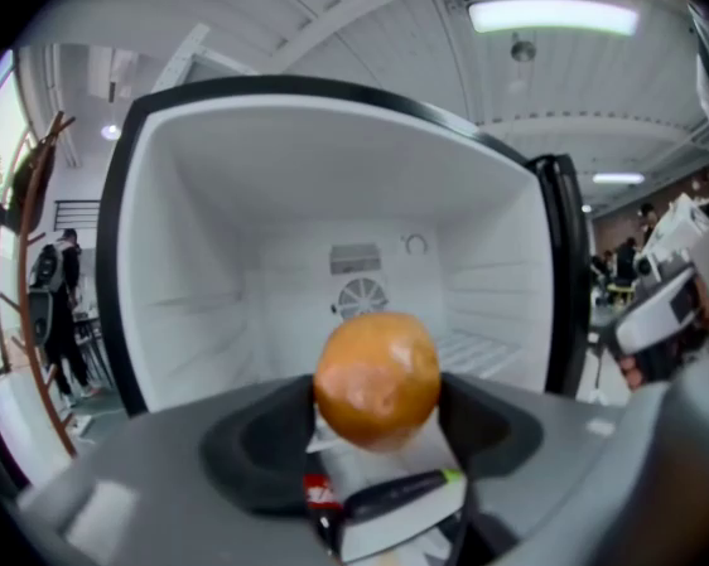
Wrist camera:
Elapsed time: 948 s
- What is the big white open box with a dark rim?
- Fridge
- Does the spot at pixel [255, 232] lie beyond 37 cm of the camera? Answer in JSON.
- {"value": false}
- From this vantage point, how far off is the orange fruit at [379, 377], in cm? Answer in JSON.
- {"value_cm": 6.9}
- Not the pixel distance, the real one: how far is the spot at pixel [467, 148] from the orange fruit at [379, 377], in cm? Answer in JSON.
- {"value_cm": 18.5}
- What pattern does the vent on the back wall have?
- It is round with slats radiating from its centre.
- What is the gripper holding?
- The gripper is holding a round orange fruit.
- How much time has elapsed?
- 948 seconds
